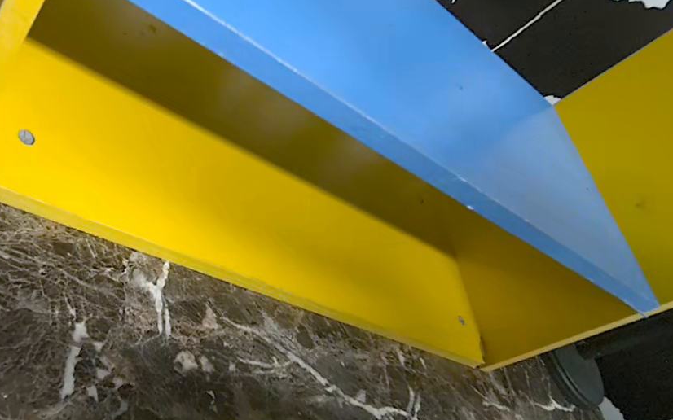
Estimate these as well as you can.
In this image, the depth of the spot at pixel (x=591, y=311) is roughly 0.53 m.
From the lens, the spot at pixel (x=406, y=242) is about 0.55 m away.
The estimated depth of the spot at pixel (x=418, y=338) from the camera is 0.48 m.
Measured in 3D, the distance from the spot at pixel (x=509, y=220) to the spot at pixel (x=204, y=168) is 0.19 m.
Of the spot at pixel (x=509, y=220) and the spot at pixel (x=520, y=305), nearest the camera position is the spot at pixel (x=509, y=220).
The spot at pixel (x=204, y=168) and the spot at pixel (x=455, y=254) differ in depth, and the closer of them is the spot at pixel (x=204, y=168).
As the crow flies, the spot at pixel (x=406, y=242) to the spot at pixel (x=418, y=338) is 0.10 m.
